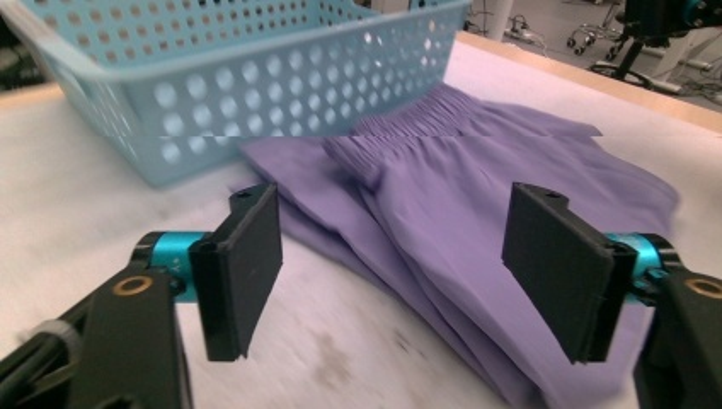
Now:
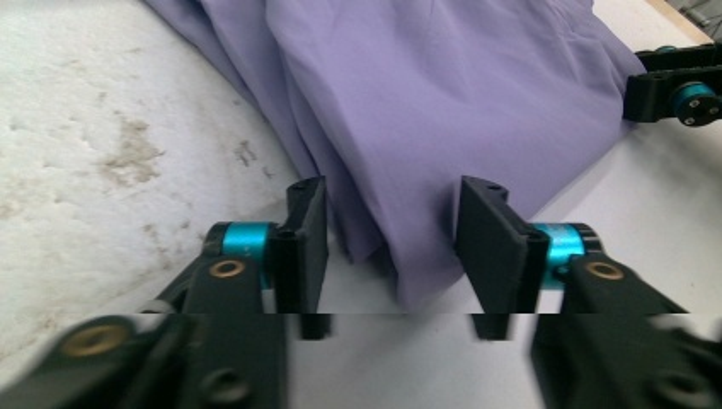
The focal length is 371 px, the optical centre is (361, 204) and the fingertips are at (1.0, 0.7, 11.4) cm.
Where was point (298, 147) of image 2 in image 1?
[441, 323]
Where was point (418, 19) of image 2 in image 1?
[485, 196]
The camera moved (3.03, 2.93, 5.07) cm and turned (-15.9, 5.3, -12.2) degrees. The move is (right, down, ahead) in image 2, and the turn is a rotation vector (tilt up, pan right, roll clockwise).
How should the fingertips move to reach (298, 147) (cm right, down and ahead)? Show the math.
Match in image 1: (441, 323)
Lens distortion: small
With the camera's turn undone = (441, 323) rotated by (15.9, -5.3, 12.2) degrees = (388, 226)
Parallax in x = 388 - 298 = 90 px
Pixels from centre = 388 - 361 = 27 px
Depth = (focal length · move right - pixels from centre · move ahead) / parallax = (371 · 3.03 - 27 · 5.07) / 90 = (1124.13 - 136.89) / 90 = 987.24 / 90 = 11.0 cm
Right of the camera = (x - centre x) · depth / focal length = (298 - 361) · 11.0 / 371 = -1.9 cm
Down from the camera = (y - centre y) · depth / focal length = (147 - 204) · 11.0 / 371 = -1.7 cm
From the fingertips = (right, down, depth) - fingertips = (-1.9, -1.7, 11.0) - (1.0, 0.7, 11.4) = (-2.9, -2.4, -0.4) cm
Between the fingers? no
